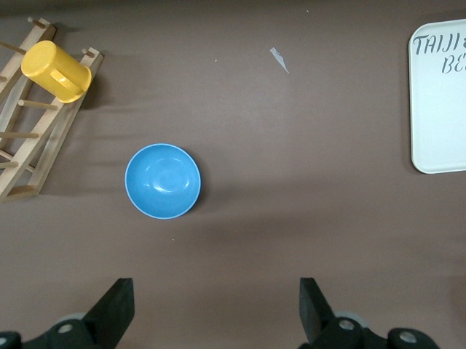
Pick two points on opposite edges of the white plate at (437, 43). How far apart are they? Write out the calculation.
True size ≈ 26.7 cm
Edges: (437, 22), (437, 172)
Size in the image = 172 - 22 = 150 px
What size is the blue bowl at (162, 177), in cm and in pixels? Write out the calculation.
True size ≈ 13.5 cm
Edges: (163, 143), (163, 219)
Size in the image = 219 - 143 = 76 px
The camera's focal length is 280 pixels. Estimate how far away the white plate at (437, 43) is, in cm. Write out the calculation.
Depth = focal length * true size / size in the image = 280 * 26.7 / 150 = 49.8 cm
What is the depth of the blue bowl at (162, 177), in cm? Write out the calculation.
Depth = focal length * true size / size in the image = 280 * 13.5 / 76 = 49.7 cm
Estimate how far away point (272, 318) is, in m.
0.572
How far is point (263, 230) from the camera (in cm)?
55.1
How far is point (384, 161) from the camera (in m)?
0.527
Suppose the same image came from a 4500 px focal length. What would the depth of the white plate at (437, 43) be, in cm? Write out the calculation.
Depth = focal length * true size / size in the image = 4500 * 26.7 / 150 = 801.0 cm
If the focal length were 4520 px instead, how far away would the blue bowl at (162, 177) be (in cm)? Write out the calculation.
Depth = focal length * true size / size in the image = 4520 * 13.5 / 76 = 802.9 cm
